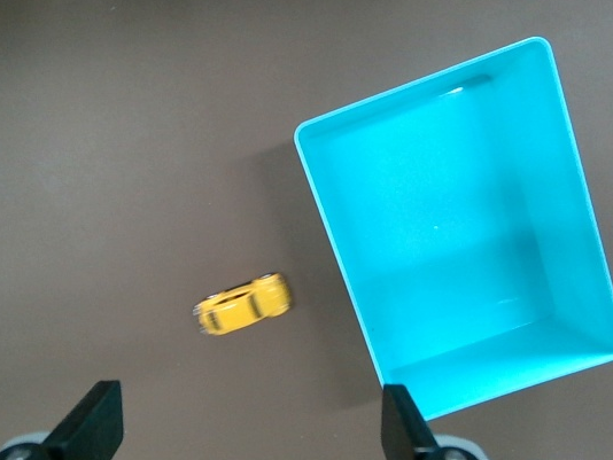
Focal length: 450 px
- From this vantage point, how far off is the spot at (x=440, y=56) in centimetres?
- 49.7 cm
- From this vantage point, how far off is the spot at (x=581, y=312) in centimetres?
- 48.1 cm
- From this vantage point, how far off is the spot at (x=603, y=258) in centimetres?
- 42.0 cm
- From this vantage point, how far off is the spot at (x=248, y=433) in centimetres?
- 55.5 cm
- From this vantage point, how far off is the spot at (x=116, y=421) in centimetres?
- 14.4 cm
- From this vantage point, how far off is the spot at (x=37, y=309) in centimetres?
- 52.4 cm
